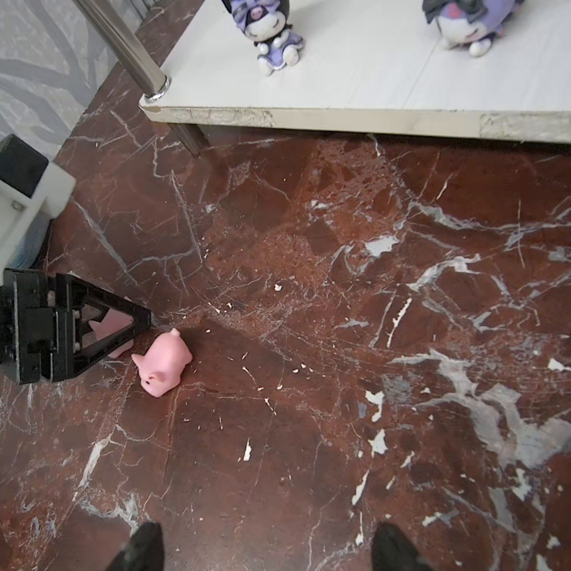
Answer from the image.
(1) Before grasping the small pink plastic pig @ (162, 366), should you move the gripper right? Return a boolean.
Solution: false
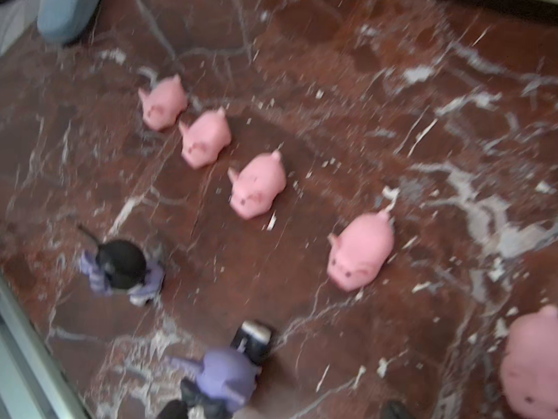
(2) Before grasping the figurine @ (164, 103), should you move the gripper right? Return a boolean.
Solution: false
